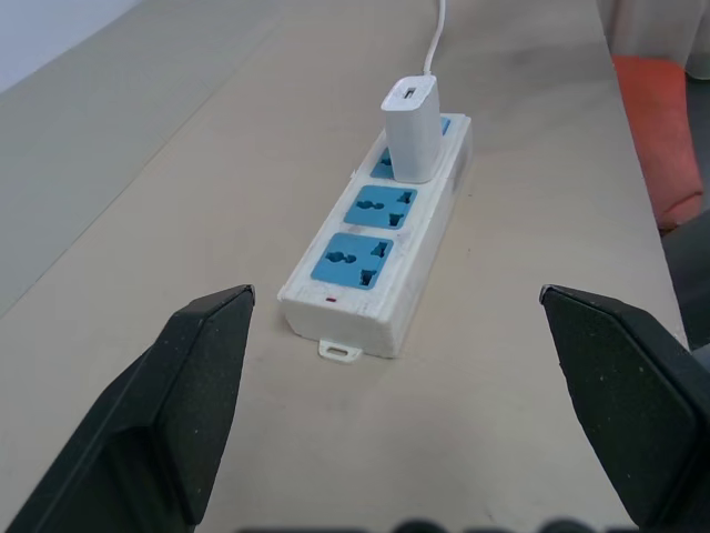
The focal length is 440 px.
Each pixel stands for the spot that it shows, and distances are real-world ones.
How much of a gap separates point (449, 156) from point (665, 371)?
211 millimetres

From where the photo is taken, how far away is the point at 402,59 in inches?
16.98

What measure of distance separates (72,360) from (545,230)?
0.933 feet

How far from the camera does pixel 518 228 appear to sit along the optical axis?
255 mm

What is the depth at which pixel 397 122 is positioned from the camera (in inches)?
8.62

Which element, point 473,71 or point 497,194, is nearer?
point 497,194

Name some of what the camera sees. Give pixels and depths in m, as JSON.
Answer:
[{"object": "strip", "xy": [378, 243], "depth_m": 0.219}, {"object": "charger", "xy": [412, 128], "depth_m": 0.219}]

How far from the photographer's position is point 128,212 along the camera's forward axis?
343 millimetres

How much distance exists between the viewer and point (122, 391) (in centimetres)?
6.3

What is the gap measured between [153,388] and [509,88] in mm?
377

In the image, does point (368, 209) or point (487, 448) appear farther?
point (368, 209)

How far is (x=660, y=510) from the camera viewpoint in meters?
0.065

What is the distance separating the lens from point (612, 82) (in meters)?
0.342

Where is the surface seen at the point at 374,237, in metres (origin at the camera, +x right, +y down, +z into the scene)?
(0.010, -0.016, 0.222)

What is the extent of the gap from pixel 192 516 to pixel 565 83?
1.292 feet

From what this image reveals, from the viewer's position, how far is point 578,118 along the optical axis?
1.039 feet

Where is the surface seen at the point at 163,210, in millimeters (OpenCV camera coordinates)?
(-148, -44, 336)

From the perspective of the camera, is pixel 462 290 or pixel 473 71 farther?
pixel 473 71
